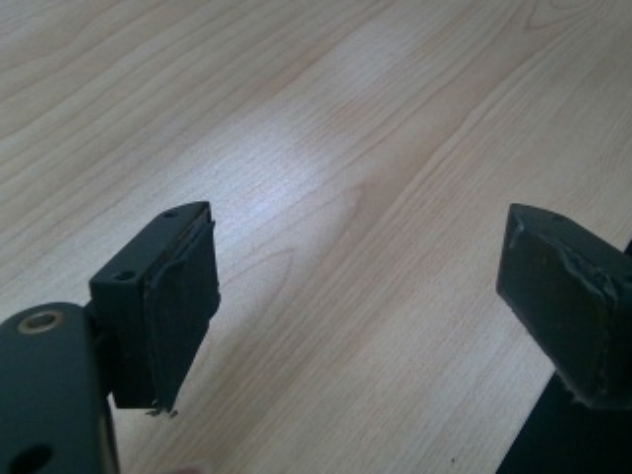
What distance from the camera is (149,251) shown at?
8.1 cm

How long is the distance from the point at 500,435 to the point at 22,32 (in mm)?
232

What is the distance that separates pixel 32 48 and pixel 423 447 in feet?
0.672

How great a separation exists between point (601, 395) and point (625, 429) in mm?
101

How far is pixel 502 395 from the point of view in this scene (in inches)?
5.83

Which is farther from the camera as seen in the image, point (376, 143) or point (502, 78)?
point (502, 78)

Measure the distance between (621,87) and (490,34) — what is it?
2.95 inches

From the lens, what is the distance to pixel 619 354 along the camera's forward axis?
7.2 centimetres

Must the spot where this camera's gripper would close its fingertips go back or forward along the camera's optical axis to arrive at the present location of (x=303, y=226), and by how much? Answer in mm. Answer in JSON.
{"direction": "forward", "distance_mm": 52}

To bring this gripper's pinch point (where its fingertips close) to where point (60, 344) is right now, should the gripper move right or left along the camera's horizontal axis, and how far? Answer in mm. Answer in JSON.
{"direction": "left", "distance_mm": 47}

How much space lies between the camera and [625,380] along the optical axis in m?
0.073

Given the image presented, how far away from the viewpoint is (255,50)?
0.186 meters

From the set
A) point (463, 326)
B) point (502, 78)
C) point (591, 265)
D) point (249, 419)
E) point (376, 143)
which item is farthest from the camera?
point (502, 78)

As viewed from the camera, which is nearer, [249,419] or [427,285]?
[249,419]

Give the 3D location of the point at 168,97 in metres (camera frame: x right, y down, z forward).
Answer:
(-0.058, -0.055, 0.171)

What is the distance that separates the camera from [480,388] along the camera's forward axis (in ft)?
0.486

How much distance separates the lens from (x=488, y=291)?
0.162m

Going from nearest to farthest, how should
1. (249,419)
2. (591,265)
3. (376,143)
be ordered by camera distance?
1. (591,265)
2. (249,419)
3. (376,143)

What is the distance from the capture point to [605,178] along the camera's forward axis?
0.192 meters

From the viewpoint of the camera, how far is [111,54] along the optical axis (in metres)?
0.174

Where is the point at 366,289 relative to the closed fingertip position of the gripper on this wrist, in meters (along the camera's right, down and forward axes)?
(0.010, 0.023, 0.047)

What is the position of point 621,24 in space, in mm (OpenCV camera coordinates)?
(174, -121, 236)

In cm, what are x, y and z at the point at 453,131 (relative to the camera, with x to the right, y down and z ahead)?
(6.1, -4.7, 18.8)

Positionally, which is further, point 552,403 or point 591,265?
point 552,403

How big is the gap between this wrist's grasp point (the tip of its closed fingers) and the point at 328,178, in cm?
6.4

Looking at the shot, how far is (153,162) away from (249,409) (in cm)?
9.3
